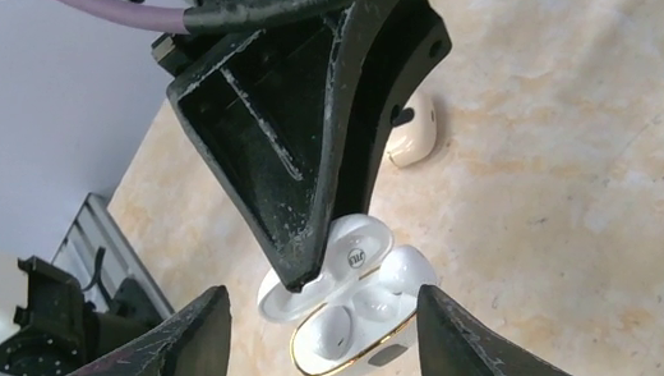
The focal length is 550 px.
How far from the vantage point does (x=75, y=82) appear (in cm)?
68.9

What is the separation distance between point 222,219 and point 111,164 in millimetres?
310

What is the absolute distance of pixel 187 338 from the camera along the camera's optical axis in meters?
0.102

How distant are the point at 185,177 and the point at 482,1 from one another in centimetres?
35.1

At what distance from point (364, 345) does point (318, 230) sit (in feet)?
0.134

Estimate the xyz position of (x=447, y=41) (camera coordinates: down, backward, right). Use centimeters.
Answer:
(-6.1, -23.3, 4.8)

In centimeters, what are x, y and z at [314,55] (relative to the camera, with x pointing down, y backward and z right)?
(-4.5, -19.4, -0.6)

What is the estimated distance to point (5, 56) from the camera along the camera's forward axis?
0.637 m

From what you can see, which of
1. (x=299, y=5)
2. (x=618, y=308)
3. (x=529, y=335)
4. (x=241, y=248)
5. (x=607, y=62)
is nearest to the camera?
(x=299, y=5)

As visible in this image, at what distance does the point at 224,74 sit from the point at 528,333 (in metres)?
0.209

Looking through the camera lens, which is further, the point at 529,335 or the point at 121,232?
the point at 121,232

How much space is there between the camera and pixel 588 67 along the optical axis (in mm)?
324

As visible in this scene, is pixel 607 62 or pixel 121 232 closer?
pixel 607 62

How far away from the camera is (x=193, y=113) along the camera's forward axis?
0.198 m

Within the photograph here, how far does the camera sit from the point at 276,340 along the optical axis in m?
0.417

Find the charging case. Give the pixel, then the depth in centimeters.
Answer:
[359,325], 17.7 centimeters

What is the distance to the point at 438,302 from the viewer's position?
126mm

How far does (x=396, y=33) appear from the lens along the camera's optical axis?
0.731 ft
